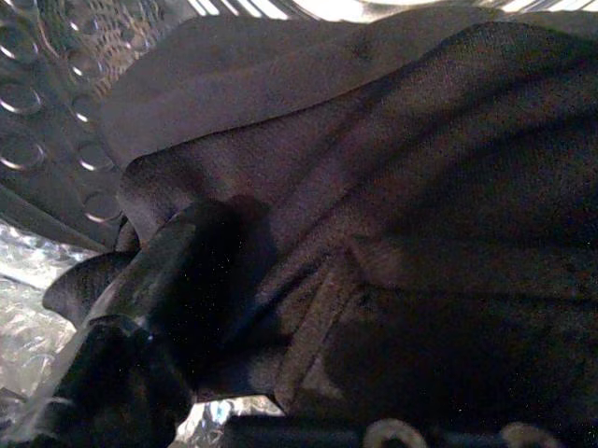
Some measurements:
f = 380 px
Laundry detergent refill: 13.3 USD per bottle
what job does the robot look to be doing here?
Handling laundry, likely at a washer or dryer drum
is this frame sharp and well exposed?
No, it's dim and grainy with soft detail, and there are bright patches near the edges.
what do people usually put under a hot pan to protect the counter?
A trivet or heat-proof mat
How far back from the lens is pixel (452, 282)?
It's 65 mm away.
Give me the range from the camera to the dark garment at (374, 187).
Looks like 80 mm.
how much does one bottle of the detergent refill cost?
One bottle costs 13.3 USD.
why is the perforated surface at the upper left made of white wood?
It isn't white wood; it looks like grey, shiny metal with round marks.
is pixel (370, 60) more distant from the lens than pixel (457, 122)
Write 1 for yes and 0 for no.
1
